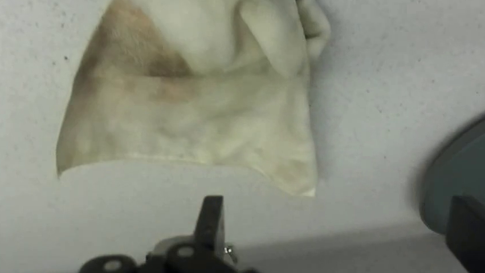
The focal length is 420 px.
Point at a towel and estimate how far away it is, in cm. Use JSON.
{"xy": [190, 87], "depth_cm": 37.4}
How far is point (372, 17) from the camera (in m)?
0.346
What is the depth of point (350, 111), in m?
0.424
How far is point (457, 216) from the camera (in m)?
0.153
